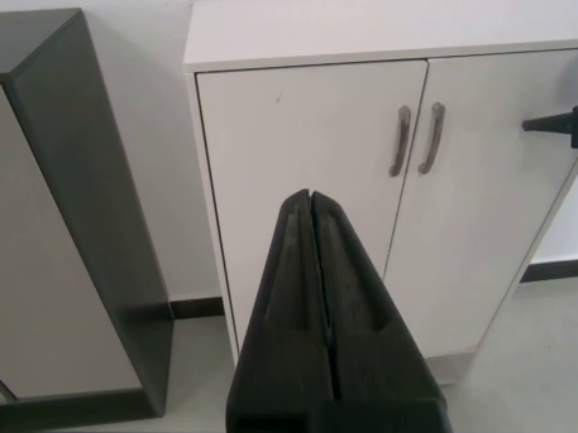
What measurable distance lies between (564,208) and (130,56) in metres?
1.00

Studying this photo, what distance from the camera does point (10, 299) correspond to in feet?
1.88

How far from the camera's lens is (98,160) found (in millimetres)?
603

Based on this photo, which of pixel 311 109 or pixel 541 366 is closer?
pixel 311 109

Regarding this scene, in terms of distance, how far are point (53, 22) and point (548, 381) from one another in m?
1.16

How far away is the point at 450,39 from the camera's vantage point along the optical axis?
449 mm

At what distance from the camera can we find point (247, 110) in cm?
43.6

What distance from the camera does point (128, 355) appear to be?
0.69 meters

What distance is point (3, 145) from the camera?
1.407 feet

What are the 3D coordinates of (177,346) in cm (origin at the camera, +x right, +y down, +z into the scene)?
(-26.5, 31.0, 97.1)

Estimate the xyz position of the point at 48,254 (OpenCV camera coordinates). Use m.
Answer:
(-0.314, 0.050, 0.528)

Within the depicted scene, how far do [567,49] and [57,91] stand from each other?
57.8 cm

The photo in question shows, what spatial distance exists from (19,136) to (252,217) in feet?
0.89

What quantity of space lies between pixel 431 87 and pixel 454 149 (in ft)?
0.31

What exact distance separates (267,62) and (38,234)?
0.35 meters

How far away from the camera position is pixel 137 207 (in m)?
0.80

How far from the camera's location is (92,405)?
783mm

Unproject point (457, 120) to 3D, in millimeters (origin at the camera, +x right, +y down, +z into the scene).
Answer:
(195, -111, 486)

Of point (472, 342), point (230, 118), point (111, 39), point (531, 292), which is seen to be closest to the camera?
point (230, 118)

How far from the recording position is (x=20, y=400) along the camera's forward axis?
2.417 feet

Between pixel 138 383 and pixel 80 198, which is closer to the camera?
pixel 80 198

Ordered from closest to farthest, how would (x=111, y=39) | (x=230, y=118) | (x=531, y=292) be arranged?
1. (x=230, y=118)
2. (x=111, y=39)
3. (x=531, y=292)
